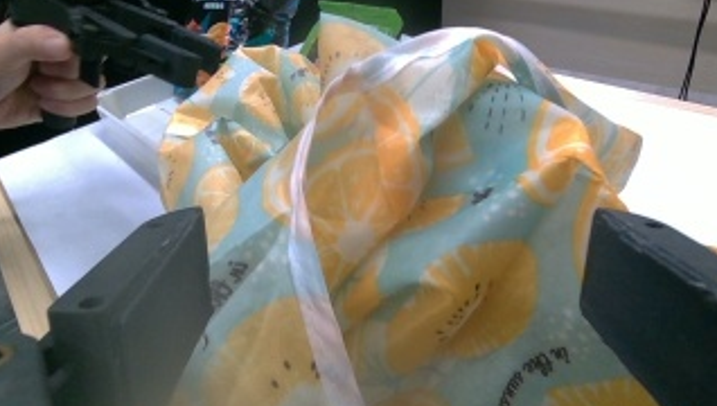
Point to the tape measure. I don't see the tape measure anywhere in the frame.
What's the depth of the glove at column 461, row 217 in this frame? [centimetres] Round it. I can't find the glove in this picture.
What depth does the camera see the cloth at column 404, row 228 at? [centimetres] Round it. About 13 cm from the camera.
